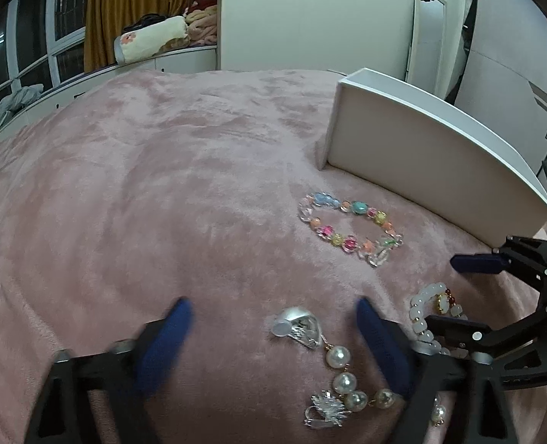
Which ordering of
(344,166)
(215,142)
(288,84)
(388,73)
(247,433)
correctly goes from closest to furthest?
(247,433) → (215,142) → (344,166) → (288,84) → (388,73)

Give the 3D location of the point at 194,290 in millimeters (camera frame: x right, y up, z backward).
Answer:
(-41, -35, -113)

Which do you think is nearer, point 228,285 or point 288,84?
point 228,285

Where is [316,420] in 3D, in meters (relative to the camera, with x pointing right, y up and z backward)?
(0.020, -0.088, -0.076)

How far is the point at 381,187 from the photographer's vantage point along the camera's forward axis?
230mm

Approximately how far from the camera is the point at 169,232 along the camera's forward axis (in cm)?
13.5

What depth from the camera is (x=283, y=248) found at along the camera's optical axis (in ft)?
0.46

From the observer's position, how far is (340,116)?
20.0 centimetres

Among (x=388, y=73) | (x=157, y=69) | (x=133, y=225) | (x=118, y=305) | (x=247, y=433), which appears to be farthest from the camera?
(x=388, y=73)

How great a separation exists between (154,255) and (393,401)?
15.8 cm

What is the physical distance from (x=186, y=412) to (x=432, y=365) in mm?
101

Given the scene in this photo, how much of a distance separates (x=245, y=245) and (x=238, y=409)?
8.9 centimetres

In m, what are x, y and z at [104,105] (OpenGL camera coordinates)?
(-0.233, 0.168, -0.234)

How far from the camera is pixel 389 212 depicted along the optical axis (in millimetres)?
197

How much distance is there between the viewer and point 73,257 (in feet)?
0.35

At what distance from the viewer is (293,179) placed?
20.0cm

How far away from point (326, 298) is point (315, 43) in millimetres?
1320

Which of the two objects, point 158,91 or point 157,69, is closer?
point 158,91

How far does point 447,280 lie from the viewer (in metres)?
0.15

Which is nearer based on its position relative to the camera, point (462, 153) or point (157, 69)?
point (462, 153)

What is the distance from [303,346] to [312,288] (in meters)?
0.03

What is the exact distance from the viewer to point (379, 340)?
0.279 feet

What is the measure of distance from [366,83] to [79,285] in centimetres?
39.8
